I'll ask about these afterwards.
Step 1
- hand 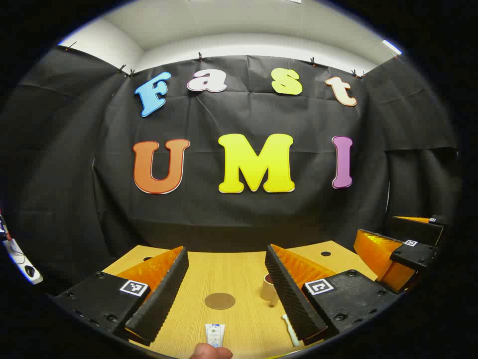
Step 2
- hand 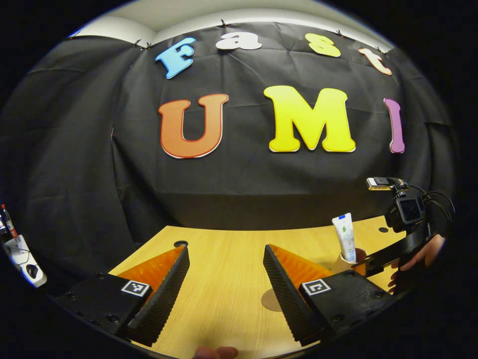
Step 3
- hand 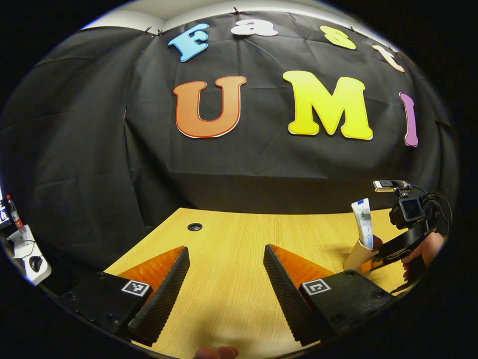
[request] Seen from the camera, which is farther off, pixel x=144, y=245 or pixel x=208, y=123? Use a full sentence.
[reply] In terms of distance to the camera, between pixel x=144, y=245 and pixel x=208, y=123 the larger belongs to pixel x=208, y=123.
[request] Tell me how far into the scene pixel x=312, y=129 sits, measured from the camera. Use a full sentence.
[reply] The z-distance from the camera to pixel x=312, y=129 is 49.4 centimeters.
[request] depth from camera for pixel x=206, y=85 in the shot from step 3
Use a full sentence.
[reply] Pixel x=206, y=85 in the shot from step 3 appears at a camera distance of 52.5 centimeters.
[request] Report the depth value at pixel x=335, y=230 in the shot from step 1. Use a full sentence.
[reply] The depth at pixel x=335, y=230 in the shot from step 1 is 69.3 centimeters.
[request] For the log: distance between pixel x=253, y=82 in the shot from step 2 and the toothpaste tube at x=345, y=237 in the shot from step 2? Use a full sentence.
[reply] The 3D distance between pixel x=253, y=82 in the shot from step 2 and the toothpaste tube at x=345, y=237 in the shot from step 2 comes to 65.7 centimeters.
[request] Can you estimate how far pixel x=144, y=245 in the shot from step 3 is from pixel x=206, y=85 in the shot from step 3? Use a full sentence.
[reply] Taking depth into account, pixel x=206, y=85 in the shot from step 3 and pixel x=144, y=245 in the shot from step 3 are 67.4 centimeters apart.
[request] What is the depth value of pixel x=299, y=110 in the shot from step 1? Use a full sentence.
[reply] The distance from the camera to pixel x=299, y=110 in the shot from step 1 is 72.1 centimeters.
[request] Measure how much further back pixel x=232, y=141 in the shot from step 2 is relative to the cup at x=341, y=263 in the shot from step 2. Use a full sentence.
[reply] Subtracting the depth of the cup at x=341, y=263 in the shot from step 2 from that of pixel x=232, y=141 in the shot from step 2 gives 32.9 centimeters.
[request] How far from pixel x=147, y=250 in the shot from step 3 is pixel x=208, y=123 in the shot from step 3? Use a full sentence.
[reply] From pixel x=208, y=123 in the shot from step 3 to pixel x=147, y=250 in the shot from step 3 it is 51.9 centimeters.
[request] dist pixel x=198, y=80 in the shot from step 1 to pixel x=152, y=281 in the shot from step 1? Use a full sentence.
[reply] Pixel x=198, y=80 in the shot from step 1 and pixel x=152, y=281 in the shot from step 1 sit about 98.6 centimeters from each other.
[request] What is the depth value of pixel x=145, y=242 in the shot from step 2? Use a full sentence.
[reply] Pixel x=145, y=242 in the shot from step 2 sits 59.3 centimeters from the camera.
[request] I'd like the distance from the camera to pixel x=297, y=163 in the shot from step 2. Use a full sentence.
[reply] Pixel x=297, y=163 in the shot from step 2 has a depth from the camera of 53.3 centimeters.
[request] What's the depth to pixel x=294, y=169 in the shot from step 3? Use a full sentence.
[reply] The distance between the lens and pixel x=294, y=169 in the shot from step 3 is 51.8 centimeters.
